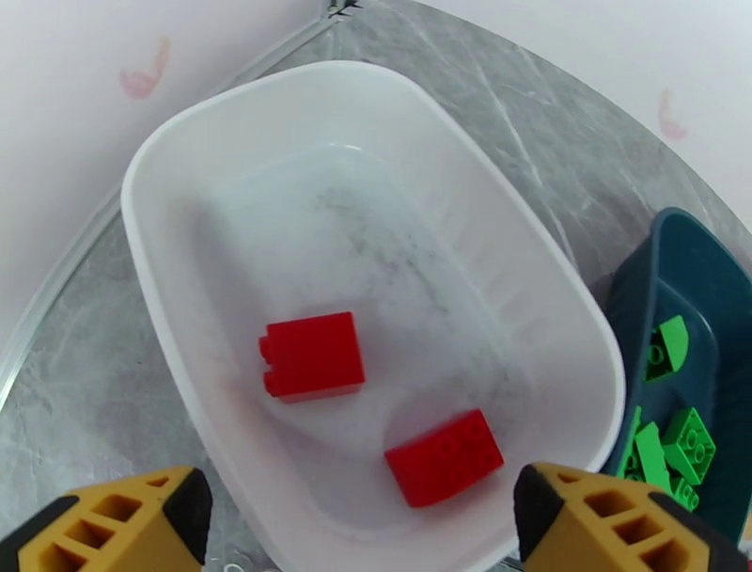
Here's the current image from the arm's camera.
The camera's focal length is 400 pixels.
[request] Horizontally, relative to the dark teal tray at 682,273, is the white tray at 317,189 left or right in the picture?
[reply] left
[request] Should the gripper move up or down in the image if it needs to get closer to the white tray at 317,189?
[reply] up
